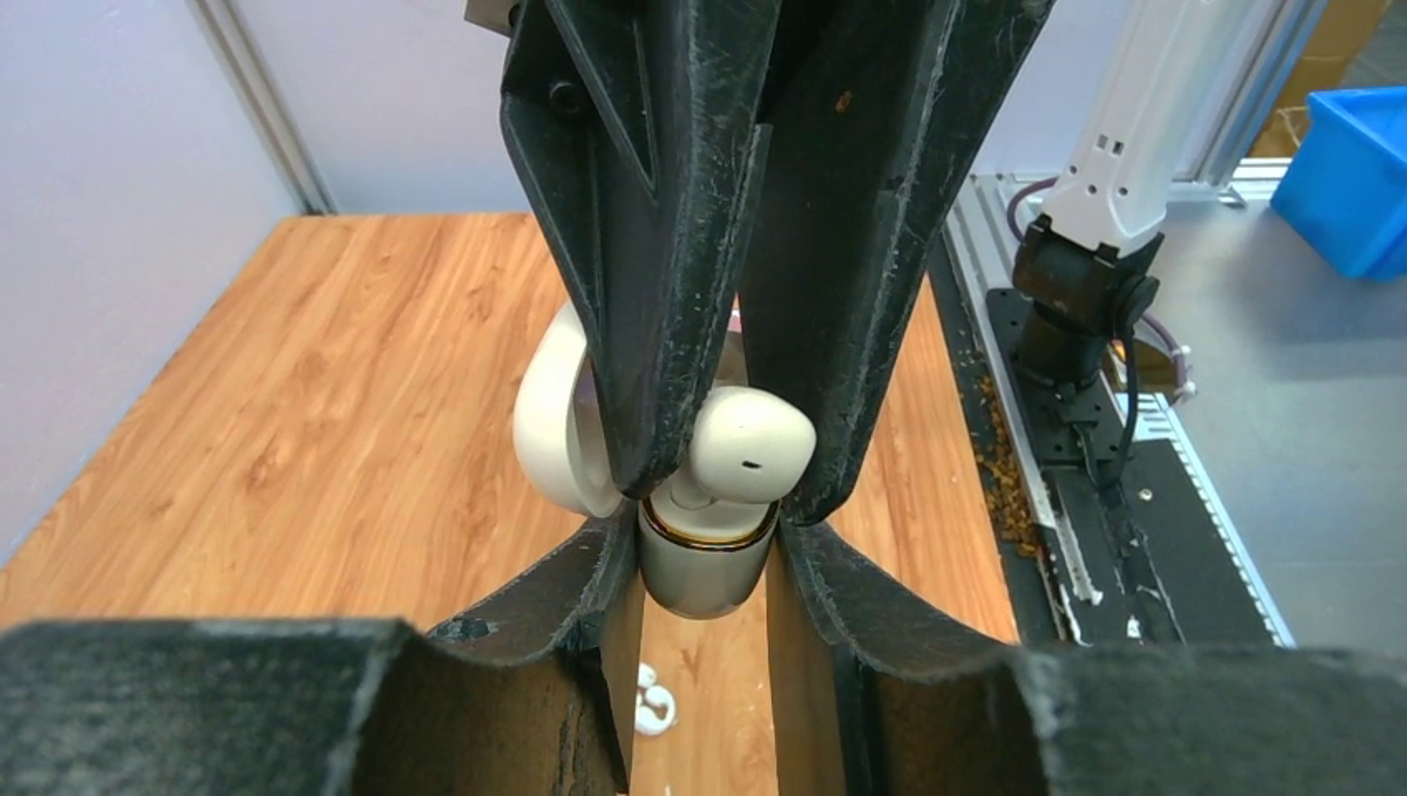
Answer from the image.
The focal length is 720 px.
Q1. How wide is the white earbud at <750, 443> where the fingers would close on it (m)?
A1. 0.015 meters

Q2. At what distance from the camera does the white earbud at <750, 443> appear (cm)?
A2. 9.0 centimeters

